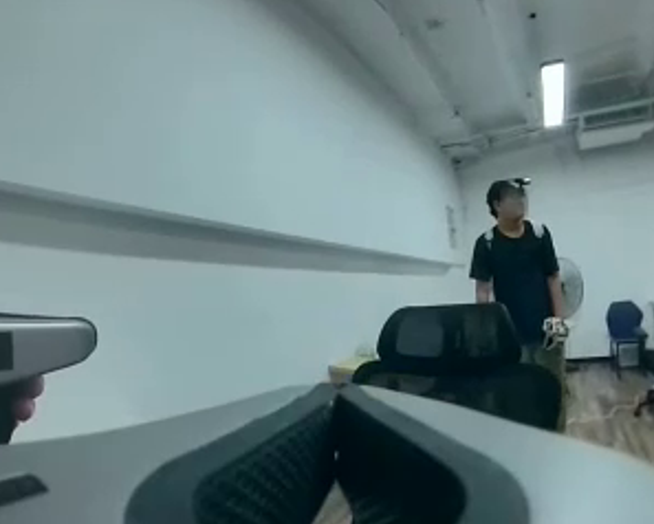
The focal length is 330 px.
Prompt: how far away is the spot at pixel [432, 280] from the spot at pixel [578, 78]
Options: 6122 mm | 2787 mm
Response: 2787 mm

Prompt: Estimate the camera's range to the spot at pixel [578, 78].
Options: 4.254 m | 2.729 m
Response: 2.729 m

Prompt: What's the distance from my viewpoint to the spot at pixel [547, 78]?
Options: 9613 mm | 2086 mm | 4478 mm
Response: 2086 mm

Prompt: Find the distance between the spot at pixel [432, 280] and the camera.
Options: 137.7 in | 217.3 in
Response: 137.7 in

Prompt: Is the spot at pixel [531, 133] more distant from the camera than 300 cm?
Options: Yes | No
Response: Yes

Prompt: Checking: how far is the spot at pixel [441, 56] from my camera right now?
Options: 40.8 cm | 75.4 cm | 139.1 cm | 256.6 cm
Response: 256.6 cm

